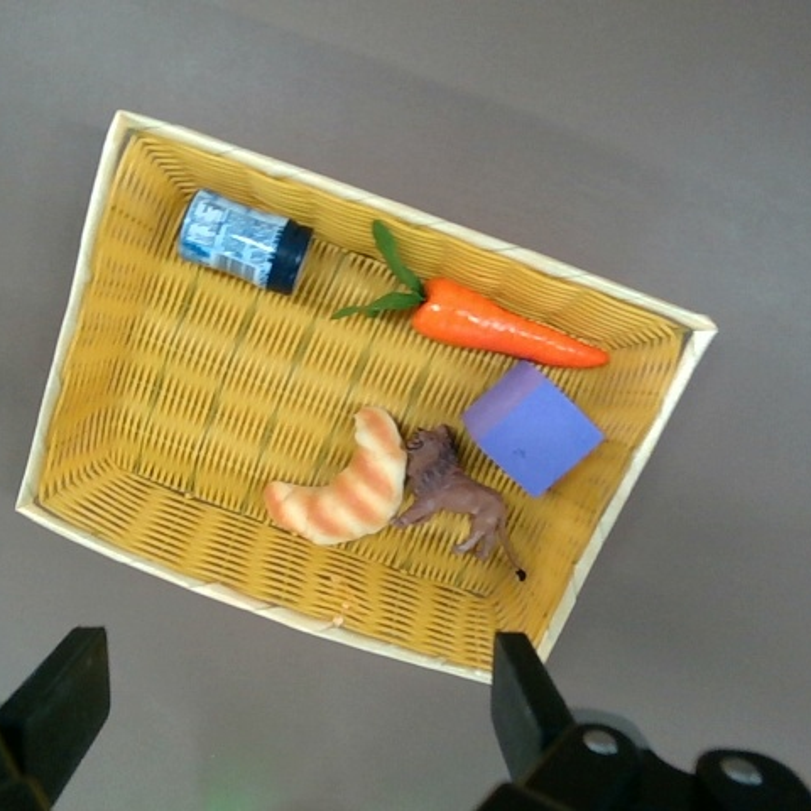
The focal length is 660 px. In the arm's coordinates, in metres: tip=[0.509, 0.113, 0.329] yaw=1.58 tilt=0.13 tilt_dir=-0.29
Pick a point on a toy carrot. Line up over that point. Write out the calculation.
Toy carrot: pixel (457, 316)
Spot straight below the gripper: (348, 385)
Error right in the picture ≈ 0.073 m
Error up in the picture ≈ 0.053 m
Picture right, in the arm's axes = (cos(yaw), sin(yaw)) = (cos(1.58), sin(1.58)) = (-0.009, 1.000)
Picture up, in the arm's axes = (-sin(yaw), cos(yaw)) = (-1.000, -0.009)
Move = error right · picture right + error up · picture up = 0.073 · (-0.009, 1.000) + 0.053 · (-1.000, -0.009) = (-0.054, 0.073) m
New position = tip + move = (0.509, 0.113) + (-0.054, 0.073) = (0.455, 0.186) m
Length of the move = √((-0.054)² + 0.073²) = 0.091 m
Lined up already (within 0.02 m)? 0.091 ≥ 0.02, so no
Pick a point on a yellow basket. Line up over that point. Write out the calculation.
Yellow basket: pixel (201, 387)
Spot straight below the gripper: (348, 385)
Error right in the picture ≈ -0.108 m
Error up in the picture ≈ -0.002 m
Picture right, in the arm's axes = (cos(yaw), sin(yaw)) = (cos(1.58), sin(1.58)) = (-0.009, 1.000)
Picture up, in the arm's axes = (-sin(yaw), cos(yaw)) = (-1.000, -0.009)
Move = error right · picture right + error up · picture up = -0.108 · (-0.009, 1.000) + (-0.002) · (-1.000, -0.009) = (0.003, -0.108) m
New position = tip + move = (0.509, 0.113) + (0.003, -0.108) = (0.512, 0.005) m
Length of the move = √(0.003² + (-0.108)²) = 0.108 m
Lined up already (within 0.02 m)? 0.108 ≥ 0.02, so no
